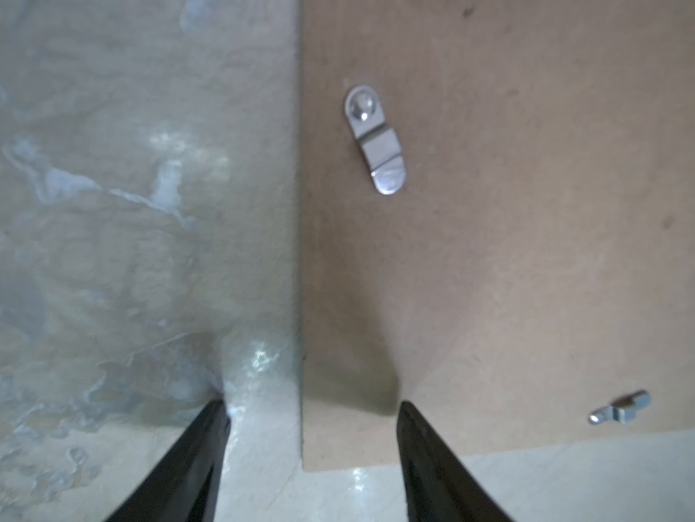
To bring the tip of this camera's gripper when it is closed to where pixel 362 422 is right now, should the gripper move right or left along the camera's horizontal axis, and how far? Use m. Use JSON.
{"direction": "right", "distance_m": 0.018}

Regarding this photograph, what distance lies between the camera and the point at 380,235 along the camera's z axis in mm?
81

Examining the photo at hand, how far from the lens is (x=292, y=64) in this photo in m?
0.06

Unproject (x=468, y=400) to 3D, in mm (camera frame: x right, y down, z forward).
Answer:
(43, 48, 115)

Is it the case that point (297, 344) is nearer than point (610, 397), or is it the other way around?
point (297, 344)

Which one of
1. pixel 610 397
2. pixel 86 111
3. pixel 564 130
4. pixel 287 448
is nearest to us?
pixel 86 111

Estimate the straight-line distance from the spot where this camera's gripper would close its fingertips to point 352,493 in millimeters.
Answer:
53

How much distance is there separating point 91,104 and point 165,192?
0.070ft

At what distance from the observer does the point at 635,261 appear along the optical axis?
0.11 meters

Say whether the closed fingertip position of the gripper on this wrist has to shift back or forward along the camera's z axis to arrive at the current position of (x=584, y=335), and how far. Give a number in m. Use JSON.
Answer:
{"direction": "forward", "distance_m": 0.020}

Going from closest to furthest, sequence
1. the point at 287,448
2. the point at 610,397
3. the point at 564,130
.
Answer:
1. the point at 564,130
2. the point at 287,448
3. the point at 610,397

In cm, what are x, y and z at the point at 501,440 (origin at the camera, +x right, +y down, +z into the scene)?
(6.1, 6.8, 13.0)

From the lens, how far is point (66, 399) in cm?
7.8

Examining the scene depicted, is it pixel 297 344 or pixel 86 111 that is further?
pixel 297 344

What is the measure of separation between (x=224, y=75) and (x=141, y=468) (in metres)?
0.12

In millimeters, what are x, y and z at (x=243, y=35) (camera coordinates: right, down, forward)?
(-22, -44, 57)

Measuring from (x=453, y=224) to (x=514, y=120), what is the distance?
0.088 feet

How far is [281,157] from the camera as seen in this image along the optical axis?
0.07 m

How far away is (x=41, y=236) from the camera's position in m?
0.06

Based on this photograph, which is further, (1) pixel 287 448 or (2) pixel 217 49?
(1) pixel 287 448

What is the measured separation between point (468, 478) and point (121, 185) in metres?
0.10

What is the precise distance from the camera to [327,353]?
9.2 cm

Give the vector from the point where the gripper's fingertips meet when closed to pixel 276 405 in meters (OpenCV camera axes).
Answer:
(-0.011, -0.003, 0.002)

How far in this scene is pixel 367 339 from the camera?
0.306 ft

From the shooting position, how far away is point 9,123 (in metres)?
0.05

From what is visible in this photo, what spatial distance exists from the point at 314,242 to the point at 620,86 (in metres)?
0.08

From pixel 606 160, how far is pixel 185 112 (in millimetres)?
108
